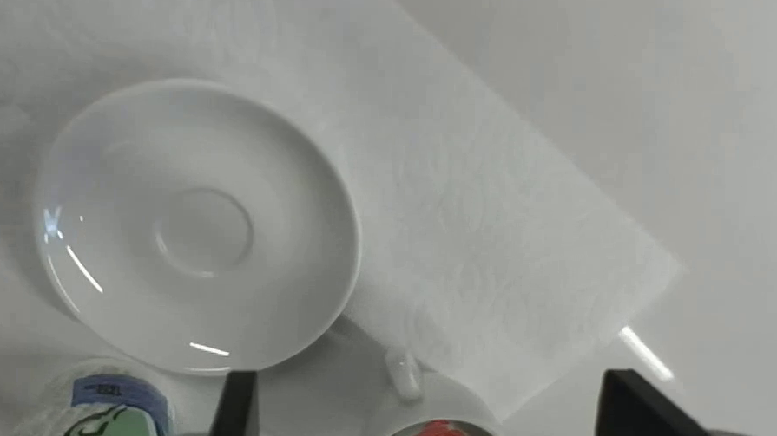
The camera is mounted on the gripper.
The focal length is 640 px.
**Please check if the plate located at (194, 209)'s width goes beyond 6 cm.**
Yes

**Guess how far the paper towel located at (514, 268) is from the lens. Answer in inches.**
10.3 in

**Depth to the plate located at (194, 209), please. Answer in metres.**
0.247 m

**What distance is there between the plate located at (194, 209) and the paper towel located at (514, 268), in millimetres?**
132 mm

